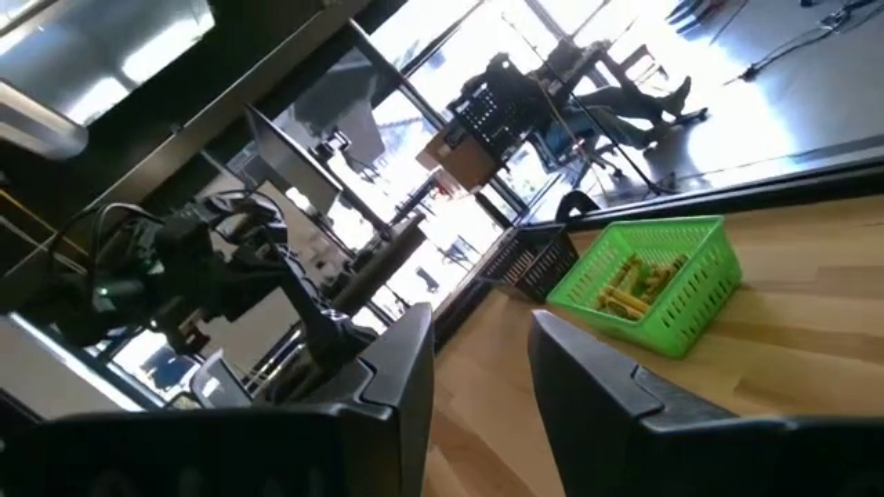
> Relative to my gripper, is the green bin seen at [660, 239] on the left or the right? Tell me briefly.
My answer: right.
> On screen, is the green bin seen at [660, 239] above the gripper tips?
Yes.
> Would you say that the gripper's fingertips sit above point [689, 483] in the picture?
Yes.
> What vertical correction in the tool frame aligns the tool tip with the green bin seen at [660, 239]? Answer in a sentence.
Go 3.2 in down.
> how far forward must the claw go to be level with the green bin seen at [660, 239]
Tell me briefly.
11.7 in in the pointing direction.
